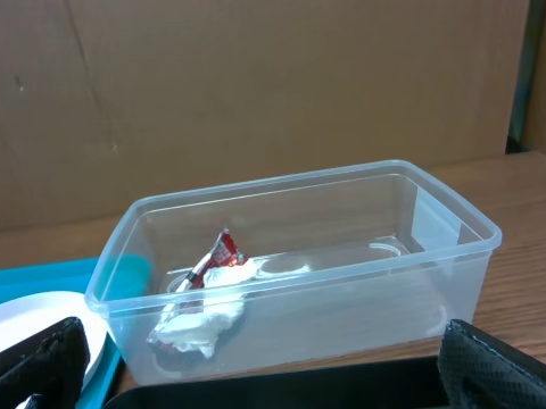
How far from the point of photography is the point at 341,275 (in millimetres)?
260

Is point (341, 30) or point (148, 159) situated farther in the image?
point (148, 159)

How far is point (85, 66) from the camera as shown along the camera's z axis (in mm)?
514

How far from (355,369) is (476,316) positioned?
0.15 meters

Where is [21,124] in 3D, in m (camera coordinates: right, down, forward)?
(-0.377, -0.120, 0.535)

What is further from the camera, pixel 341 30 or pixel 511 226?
pixel 341 30

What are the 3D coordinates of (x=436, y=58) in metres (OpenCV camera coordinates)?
(0.253, -0.227, 0.576)

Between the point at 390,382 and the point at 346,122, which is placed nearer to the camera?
the point at 390,382

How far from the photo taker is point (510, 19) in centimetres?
56.7

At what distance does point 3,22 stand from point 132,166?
25.2 cm

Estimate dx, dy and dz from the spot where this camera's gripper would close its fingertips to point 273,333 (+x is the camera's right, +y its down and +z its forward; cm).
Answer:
(0.3, 6.5, 19.1)

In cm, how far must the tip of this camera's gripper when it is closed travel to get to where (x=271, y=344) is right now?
21.1

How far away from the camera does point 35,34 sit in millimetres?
488

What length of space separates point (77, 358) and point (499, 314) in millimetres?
350

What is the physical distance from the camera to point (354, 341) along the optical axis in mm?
303

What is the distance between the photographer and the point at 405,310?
29.2cm

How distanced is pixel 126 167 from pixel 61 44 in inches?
7.62

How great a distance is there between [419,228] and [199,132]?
35.4 centimetres

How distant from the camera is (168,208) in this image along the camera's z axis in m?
0.41

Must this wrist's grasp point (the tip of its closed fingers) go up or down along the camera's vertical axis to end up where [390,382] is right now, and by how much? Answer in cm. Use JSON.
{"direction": "down", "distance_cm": 8.5}

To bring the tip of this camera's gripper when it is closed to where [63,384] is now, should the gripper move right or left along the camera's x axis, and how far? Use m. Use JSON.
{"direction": "left", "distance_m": 0.045}

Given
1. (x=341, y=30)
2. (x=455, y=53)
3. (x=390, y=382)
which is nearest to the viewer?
(x=390, y=382)

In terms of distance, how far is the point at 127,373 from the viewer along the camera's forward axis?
308 millimetres

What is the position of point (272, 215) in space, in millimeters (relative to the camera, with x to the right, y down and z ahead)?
(-1, 13, 433)

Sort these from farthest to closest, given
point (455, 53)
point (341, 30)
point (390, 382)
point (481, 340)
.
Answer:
point (455, 53)
point (341, 30)
point (390, 382)
point (481, 340)

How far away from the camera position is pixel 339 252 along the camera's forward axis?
1.461ft

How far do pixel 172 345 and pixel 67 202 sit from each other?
0.43 m
